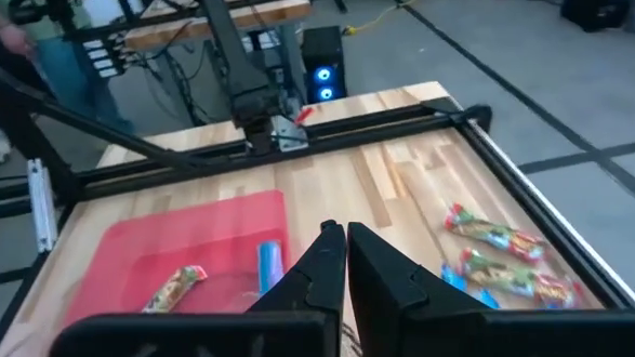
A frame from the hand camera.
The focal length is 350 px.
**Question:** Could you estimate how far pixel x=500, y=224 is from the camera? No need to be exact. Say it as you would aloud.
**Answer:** forty-eight centimetres

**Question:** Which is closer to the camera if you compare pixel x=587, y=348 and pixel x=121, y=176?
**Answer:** pixel x=587, y=348

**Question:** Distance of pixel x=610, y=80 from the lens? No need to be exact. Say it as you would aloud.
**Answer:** two hundred twenty-two centimetres

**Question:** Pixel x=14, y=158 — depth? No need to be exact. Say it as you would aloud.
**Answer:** two hundred fifty-five centimetres

